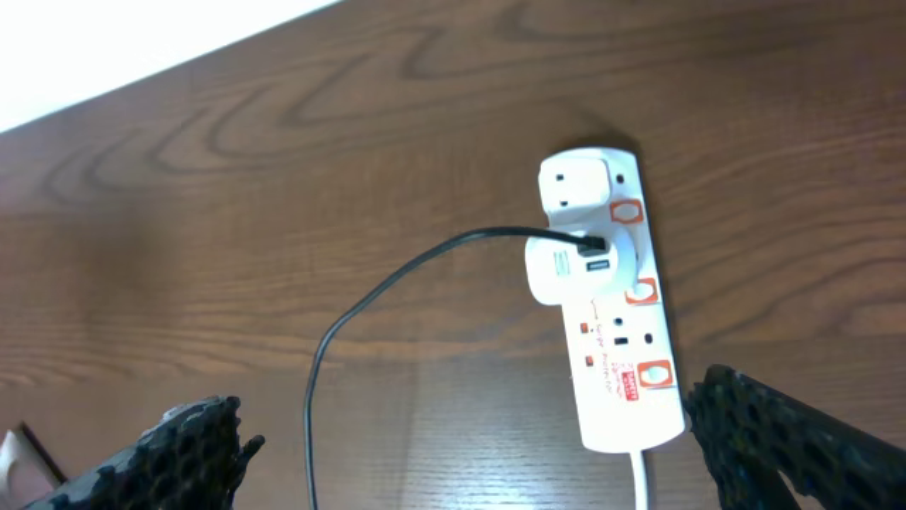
Q: lateral offset of the white adapter at (602, 282) from the end effector's fingertips. (in millimetres) Format: JSON Positive means right.

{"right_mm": 95}

how far do I still have to push forward to be even with the white adapter at (602, 282)
(in millimetres) Format: JSON

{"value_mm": 183}

